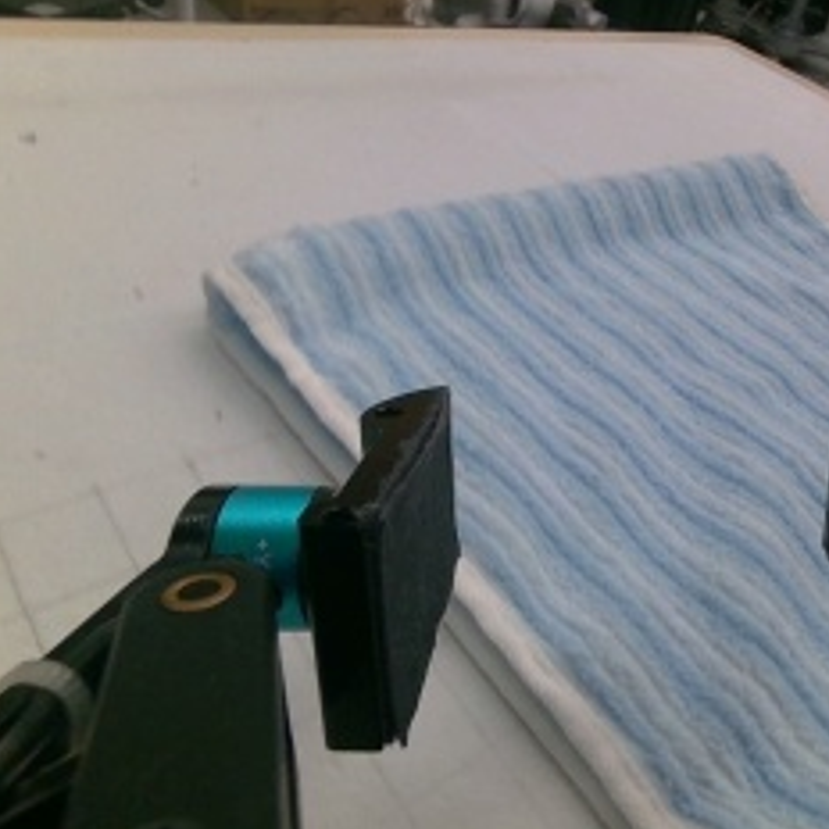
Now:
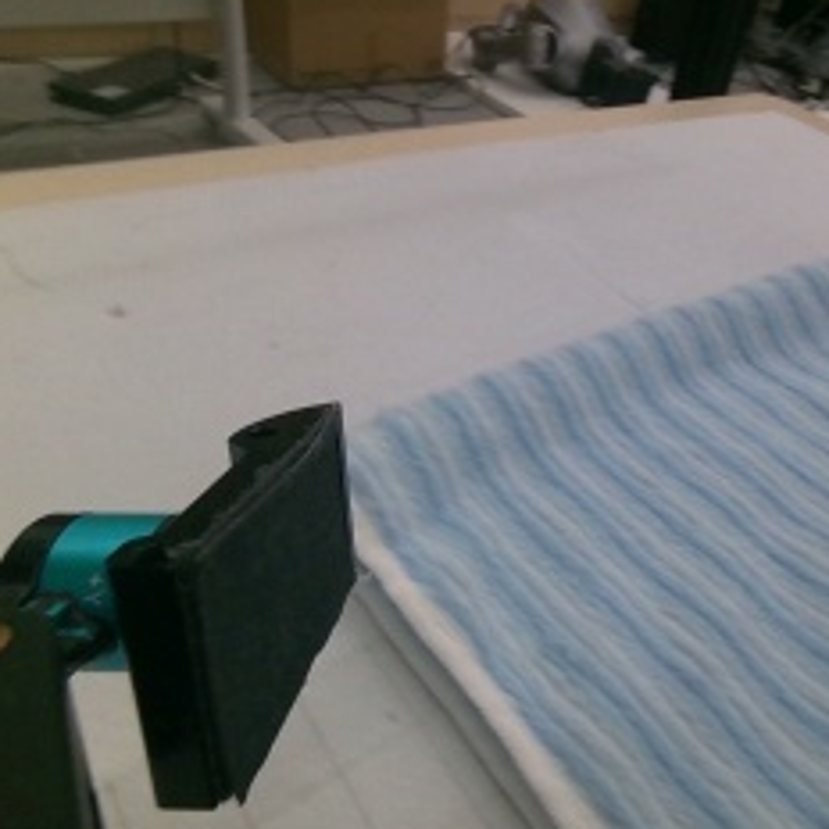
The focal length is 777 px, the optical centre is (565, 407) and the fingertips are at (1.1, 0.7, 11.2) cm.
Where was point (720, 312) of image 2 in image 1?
[646, 187]
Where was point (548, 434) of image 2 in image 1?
[465, 269]
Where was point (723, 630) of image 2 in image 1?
[621, 441]
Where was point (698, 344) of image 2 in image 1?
[622, 212]
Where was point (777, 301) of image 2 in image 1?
[703, 184]
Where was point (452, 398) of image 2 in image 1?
[372, 225]
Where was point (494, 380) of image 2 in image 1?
[416, 215]
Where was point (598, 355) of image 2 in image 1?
[522, 208]
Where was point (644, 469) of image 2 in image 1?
[558, 309]
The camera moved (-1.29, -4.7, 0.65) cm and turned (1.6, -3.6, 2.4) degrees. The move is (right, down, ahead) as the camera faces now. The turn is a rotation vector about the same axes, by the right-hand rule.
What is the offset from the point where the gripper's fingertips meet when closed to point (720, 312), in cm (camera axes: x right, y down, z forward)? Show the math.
In image 1: (646, 187)
Lens distortion: small
Corrected for the turn = (646, 187) rotated by (-1.6, 3.6, -2.4) degrees = (686, 204)
Disparity in y = 204 - 312 = -108 px
Pixels from centre = 204 - 407 = -203 px
Depth = (focal length × move down - pixels from centre × move ahead) / disparity = (777 × (-4.7) - (-203) × 0.65) / (-108) = (-3651.9 - (-131.95)) / (-108) = -3519.95 / (-108) = 32.6 cm
Right of the camera = (x - centre x) × depth / focal length = (720 - 565) × 32.6 / 777 = 6.5 cm
Down from the camera = (y - centre y) × depth / focal length = (312 - 407) × 32.6 / 777 = -4.0 cm
From the fingertips = (right, down, depth) - fingertips = (6.5, -4.0, 32.6) - (1.1, 0.7, 11.2) = (5.4, -4.7, 21.4) cm
Would the fingertips close on that exact spot? no
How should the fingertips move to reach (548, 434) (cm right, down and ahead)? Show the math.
In image 1: (465, 269)
Lens distortion: small
Corrected for the turn = (465, 269) rotated by (-1.6, 3.6, -2.4) degrees = (509, 295)
Disparity in y = 295 - 434 = -139 px
Pixels from centre = 295 - 407 = -112 px
Depth = (focal length × move down - pixels from centre × move ahead) / disparity = (777 × (-4.7) - (-112) × 0.65) / (-139) = (-3651.9 - (-72.8)) / (-139) = -3579.1 / (-139) = 25.7 cm
Right of the camera = (x - centre x) × depth / focal length = (548 - 565) × 25.7 / 777 = -0.6 cm
Down from the camera = (y - centre y) × depth / focal length = (434 - 407) × 25.7 / 777 = 0.9 cm
From the fingertips = (right, down, depth) - fingertips = (-0.6, 0.9, 25.7) - (1.1, 0.7, 11.2) = (-1.7, 0.2, 14.5) cm
Would the fingertips close on that exact spot? no
